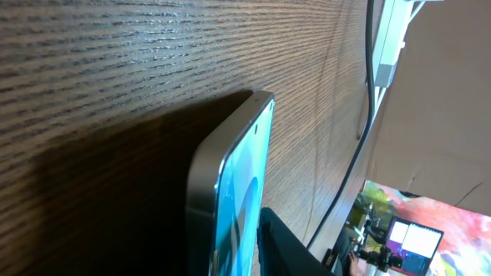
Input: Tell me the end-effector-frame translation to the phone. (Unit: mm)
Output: Right 2 millimetres, up 36 millimetres, back 18 millimetres.
